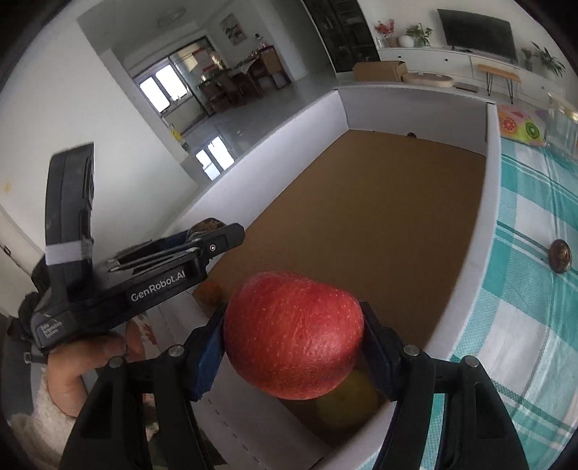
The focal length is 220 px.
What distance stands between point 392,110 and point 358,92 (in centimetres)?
7.1

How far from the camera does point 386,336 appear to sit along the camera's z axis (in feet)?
0.271

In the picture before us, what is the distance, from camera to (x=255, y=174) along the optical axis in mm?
309

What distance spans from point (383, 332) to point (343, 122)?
0.423 m

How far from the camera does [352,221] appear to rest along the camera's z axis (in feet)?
0.880

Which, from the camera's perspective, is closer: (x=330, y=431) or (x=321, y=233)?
(x=330, y=431)

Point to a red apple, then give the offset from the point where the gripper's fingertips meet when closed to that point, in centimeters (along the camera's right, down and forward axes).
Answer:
(293,334), offset (-0.1, -0.5, -5.1)

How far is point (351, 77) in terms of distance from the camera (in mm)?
2261

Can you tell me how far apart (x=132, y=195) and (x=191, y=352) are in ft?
6.230

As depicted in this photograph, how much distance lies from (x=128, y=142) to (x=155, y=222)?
75.1 cm

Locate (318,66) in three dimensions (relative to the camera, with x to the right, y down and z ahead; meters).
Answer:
(0.490, -3.486, 3.176)

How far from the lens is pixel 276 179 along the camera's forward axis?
0.338m

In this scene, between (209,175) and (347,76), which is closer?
(209,175)

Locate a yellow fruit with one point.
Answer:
(348, 402)

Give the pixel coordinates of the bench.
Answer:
(499, 73)

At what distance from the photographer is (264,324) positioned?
3.15 inches

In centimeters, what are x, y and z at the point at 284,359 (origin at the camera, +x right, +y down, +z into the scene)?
(-0.3, 4.2, 7.7)

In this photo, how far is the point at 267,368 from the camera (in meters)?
0.078

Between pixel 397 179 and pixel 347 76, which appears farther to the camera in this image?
pixel 347 76

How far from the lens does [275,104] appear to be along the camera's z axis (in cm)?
266.0
